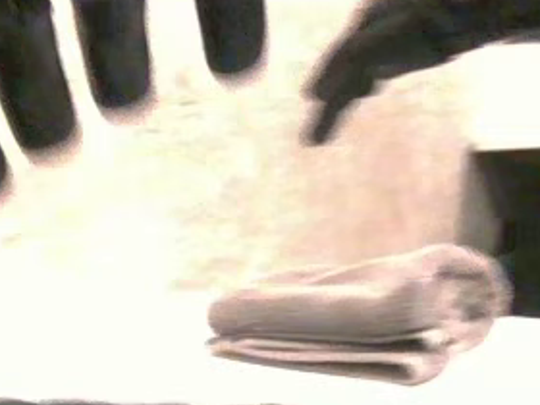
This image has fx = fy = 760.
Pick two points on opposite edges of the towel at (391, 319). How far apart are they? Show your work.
Physical size ≈ 25.3 cm
Edges: (211, 350), (510, 300)
Size in the image = √((510 - 211)² + (350 - 300)²) = 303 px
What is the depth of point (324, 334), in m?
0.607
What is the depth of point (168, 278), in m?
0.999
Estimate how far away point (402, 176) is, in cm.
147.6
